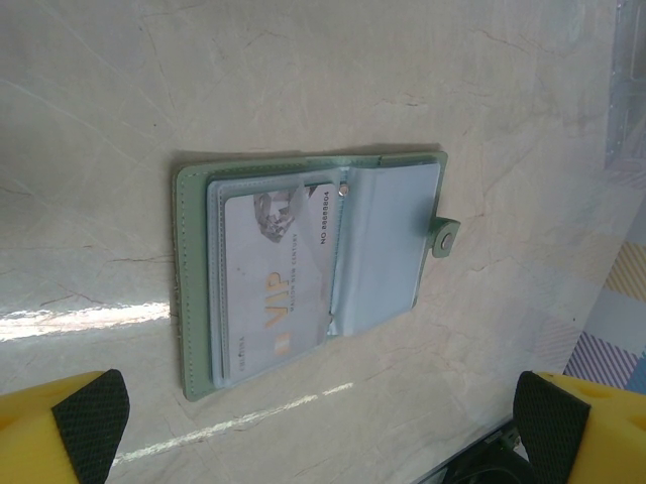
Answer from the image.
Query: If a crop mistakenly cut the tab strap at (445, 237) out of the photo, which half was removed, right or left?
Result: right
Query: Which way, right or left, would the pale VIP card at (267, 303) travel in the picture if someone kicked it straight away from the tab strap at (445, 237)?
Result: left
